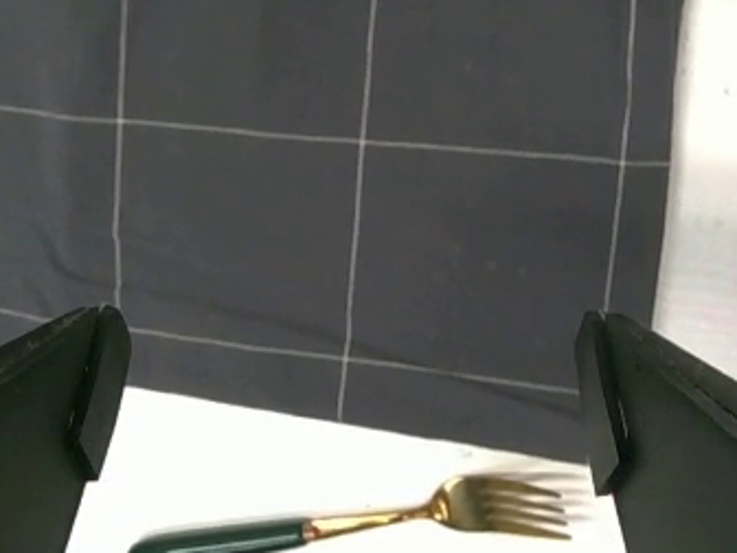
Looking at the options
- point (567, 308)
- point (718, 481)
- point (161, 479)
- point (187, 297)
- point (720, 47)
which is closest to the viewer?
point (718, 481)

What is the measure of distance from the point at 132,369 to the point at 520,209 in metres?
0.173

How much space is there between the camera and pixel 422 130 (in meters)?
0.315

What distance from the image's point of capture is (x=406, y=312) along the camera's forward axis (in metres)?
0.333

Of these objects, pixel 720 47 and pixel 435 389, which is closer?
pixel 720 47

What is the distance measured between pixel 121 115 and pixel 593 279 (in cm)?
19.2

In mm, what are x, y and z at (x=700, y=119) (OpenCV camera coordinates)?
(117, -55, 297)

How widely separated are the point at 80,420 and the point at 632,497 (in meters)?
0.086

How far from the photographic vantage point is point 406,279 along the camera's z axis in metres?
0.330

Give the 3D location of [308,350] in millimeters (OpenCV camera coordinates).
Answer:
(-24, 29, 344)

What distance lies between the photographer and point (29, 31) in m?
0.337

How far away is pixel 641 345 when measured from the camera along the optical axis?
12.5 cm

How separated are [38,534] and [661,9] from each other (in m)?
0.252

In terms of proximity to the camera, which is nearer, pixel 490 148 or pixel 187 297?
pixel 490 148

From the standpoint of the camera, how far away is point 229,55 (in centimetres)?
32.3

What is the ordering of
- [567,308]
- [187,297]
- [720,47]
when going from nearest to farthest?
[720,47] → [567,308] → [187,297]

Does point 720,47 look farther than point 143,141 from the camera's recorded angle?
No

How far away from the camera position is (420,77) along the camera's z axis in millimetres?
311

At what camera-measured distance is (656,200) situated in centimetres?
30.2

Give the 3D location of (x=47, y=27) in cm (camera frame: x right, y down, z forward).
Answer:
(-12.7, -9.8, 33.5)

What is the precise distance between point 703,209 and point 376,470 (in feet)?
0.533

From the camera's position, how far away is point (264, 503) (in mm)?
368

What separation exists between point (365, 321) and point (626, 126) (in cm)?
12.2
